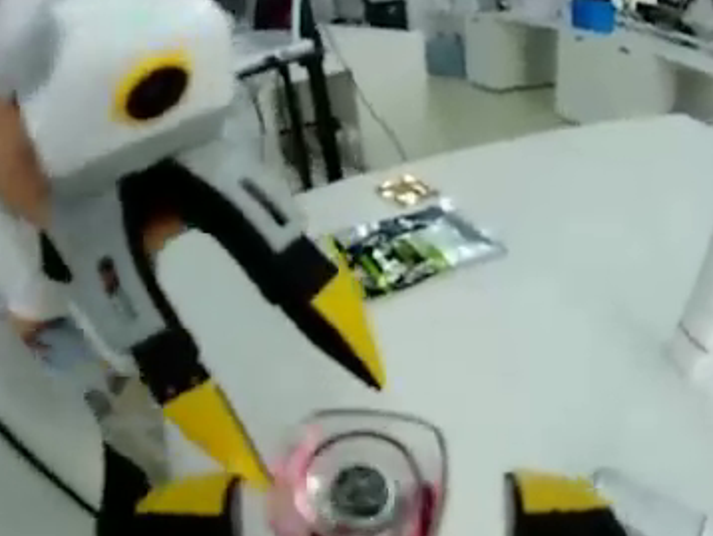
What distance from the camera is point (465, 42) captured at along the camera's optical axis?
3.39m

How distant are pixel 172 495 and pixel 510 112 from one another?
3.30 m

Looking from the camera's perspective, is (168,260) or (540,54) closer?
(168,260)

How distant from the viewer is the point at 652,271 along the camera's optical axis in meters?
0.34

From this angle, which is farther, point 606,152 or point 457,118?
point 457,118

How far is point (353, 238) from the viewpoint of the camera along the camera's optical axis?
44.6 cm

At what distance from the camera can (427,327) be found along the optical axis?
333 mm

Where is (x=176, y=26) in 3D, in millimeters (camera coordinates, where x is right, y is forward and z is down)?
(-53, 99, -71)

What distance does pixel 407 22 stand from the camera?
148.84 inches

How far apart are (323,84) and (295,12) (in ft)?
0.85

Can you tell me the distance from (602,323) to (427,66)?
432.1 cm

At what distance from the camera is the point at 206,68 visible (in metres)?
0.12

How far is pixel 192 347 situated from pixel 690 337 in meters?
0.32

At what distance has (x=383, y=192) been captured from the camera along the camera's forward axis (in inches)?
20.58

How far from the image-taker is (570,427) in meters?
0.24

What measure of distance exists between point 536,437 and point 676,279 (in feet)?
0.80

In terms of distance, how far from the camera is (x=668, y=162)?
0.53 m

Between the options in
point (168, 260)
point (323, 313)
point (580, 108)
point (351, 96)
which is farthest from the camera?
point (580, 108)

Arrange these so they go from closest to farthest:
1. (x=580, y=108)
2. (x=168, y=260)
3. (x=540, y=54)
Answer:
(x=168, y=260), (x=580, y=108), (x=540, y=54)

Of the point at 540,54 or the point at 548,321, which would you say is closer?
the point at 548,321

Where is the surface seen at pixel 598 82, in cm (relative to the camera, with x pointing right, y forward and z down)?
(156.8, 221.7, -125.0)

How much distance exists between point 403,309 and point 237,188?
8.68 inches

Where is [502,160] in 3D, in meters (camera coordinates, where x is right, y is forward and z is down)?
(0.210, 0.565, -0.158)
